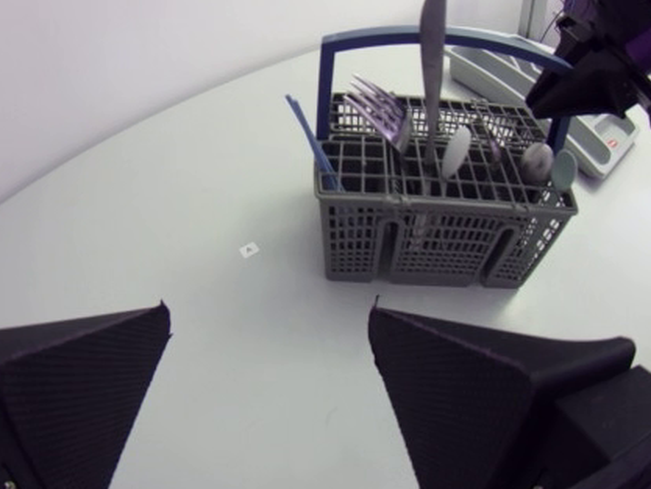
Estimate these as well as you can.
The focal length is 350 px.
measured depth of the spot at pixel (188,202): 42 cm
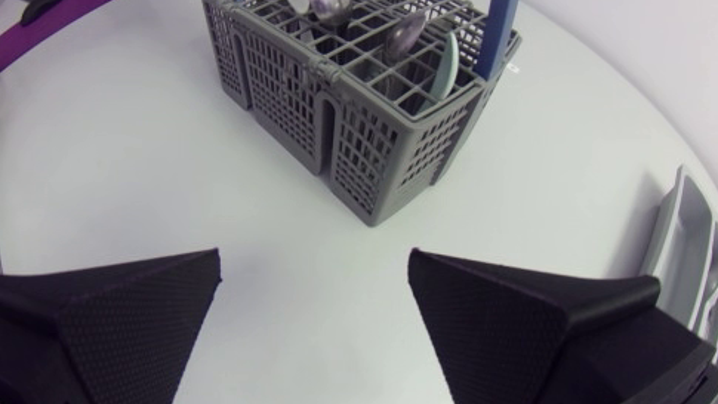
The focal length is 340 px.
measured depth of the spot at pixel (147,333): 6 cm
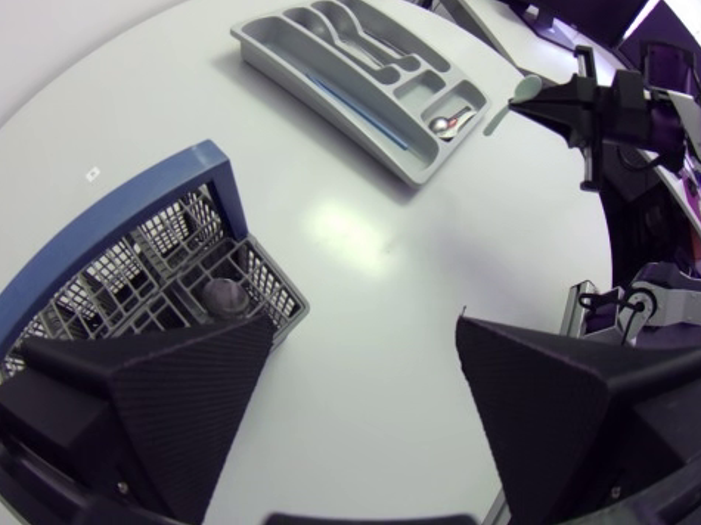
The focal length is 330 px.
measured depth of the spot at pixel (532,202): 48 cm
